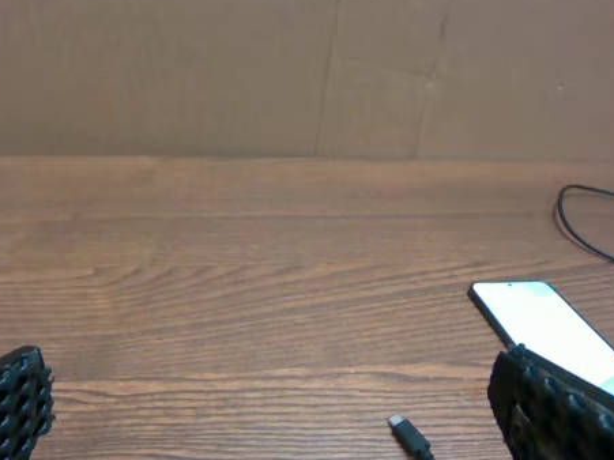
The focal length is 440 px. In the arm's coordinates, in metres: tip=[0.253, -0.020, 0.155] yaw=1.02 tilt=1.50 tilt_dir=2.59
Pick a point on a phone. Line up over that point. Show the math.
Phone: pixel (535, 321)
Spot straight below the gripper: below the image
Offset right in the image ≈ 0.228 m
Offset up in the image ≈ 0.194 m
Image right, in the arm's axes = (cos(yaw), sin(yaw)) = (cos(1.02), sin(1.02)) = (0.523, 0.852)
Image up, in the arm's axes = (-sin(yaw), cos(yaw)) = (-0.852, 0.523)
Move = offset right × image right + offset up × image up = 0.228 × (0.523, 0.852) + 0.194 × (-0.852, 0.523) = (-0.046, 0.296) m
Goal = tip + move = (0.253, -0.020) + (-0.046, 0.296) = (0.207, 0.276) m
Distance to move = √((-0.046)² + 0.296²) = 0.300 m
Lined up to begin with (within 0.02 m)? 0.300 ≥ 0.02, so no
